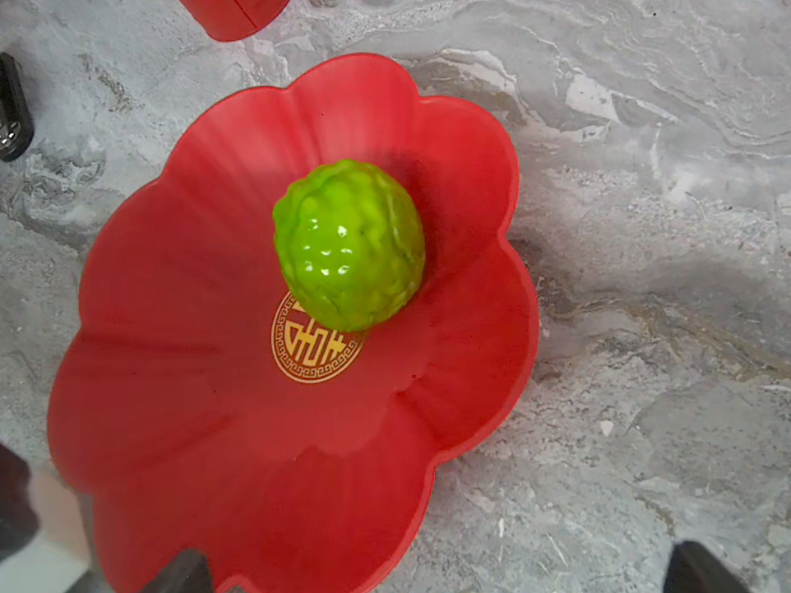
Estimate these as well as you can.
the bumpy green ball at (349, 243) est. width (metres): 0.065
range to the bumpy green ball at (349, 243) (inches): 9.2
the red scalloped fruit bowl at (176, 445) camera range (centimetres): 27.9
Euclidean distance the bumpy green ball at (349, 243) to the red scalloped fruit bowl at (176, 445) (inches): 5.5
